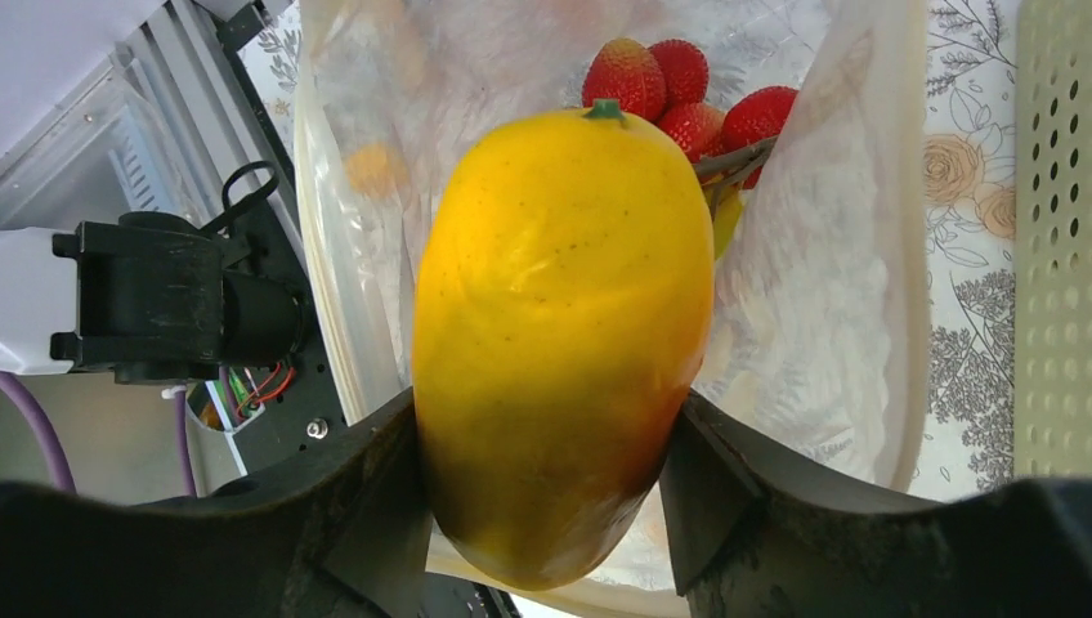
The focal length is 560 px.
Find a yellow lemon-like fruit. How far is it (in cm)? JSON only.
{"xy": [563, 318], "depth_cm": 8.3}
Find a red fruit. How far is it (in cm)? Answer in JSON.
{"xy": [680, 58], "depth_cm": 27.8}
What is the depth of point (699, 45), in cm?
33.8
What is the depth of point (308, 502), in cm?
6.7
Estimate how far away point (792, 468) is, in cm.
8.1
